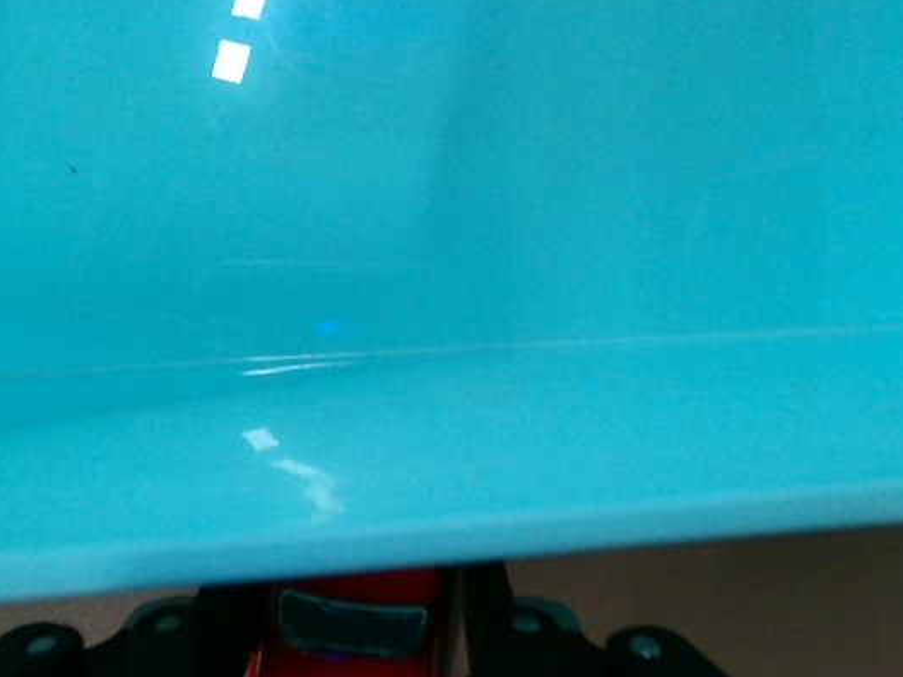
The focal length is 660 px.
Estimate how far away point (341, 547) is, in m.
0.06
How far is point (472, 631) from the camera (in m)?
0.13
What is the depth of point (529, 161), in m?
0.16
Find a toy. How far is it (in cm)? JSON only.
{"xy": [356, 667], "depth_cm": 12.6}
